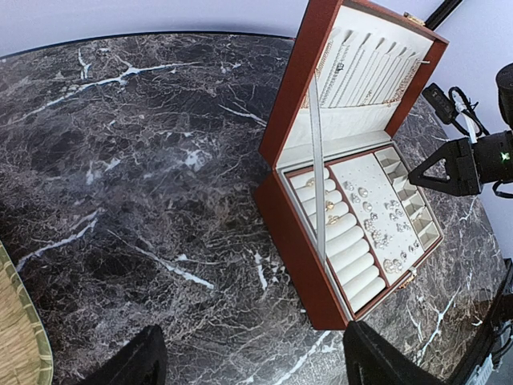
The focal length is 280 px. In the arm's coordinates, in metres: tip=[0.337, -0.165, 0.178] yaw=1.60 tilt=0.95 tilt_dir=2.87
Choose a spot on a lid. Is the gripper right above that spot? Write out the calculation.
Lid: pixel (373, 59)
Spot straight below the gripper: (187, 329)
Gap right in the picture ≈ 0.133 m
Gap up in the picture ≈ 0.234 m
Picture right, in the arm's axes = (cos(yaw), sin(yaw)) = (cos(1.60), sin(1.60)) = (-0.029, 1.000)
Picture up, in the arm's axes = (-sin(yaw), cos(yaw)) = (-1.000, -0.029)
Move = gap right · picture right + gap up · picture up = 0.133 · (-0.029, 1.000) + 0.234 · (-1.000, -0.029) = (-0.238, 0.126) m
New position = tip + move = (0.337, -0.165) + (-0.238, 0.126) = (0.099, -0.039) m
Distance to move = √((-0.238)² + 0.126²) = 0.269 m
Lined up (within 0.02 m)? 0.269 ≥ 0.02, so no
